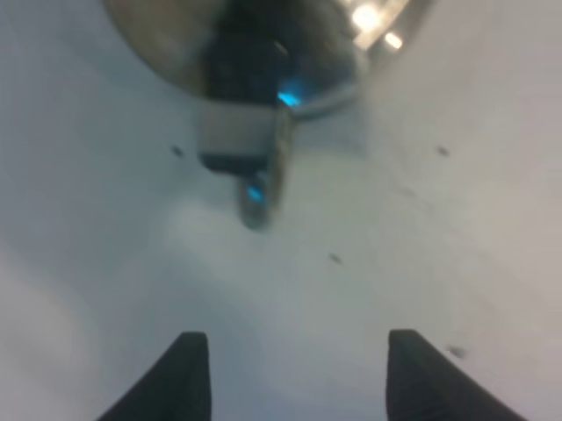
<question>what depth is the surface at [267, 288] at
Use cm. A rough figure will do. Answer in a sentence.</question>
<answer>The surface at [267, 288] appears at a camera distance of 25 cm.</answer>
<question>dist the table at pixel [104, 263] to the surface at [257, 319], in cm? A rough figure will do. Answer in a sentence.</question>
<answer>As the crow flies, the table at pixel [104, 263] to the surface at [257, 319] is 8 cm.</answer>
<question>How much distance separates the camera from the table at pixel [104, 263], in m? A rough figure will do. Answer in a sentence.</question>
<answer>The distance between the lens and the table at pixel [104, 263] is 0.26 m.</answer>
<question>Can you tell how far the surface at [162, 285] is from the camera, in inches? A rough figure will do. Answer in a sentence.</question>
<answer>Measured from the camera, the surface at [162, 285] is 10 in away.</answer>
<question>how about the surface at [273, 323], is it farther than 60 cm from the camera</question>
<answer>No</answer>
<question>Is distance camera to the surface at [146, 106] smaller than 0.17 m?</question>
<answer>No</answer>
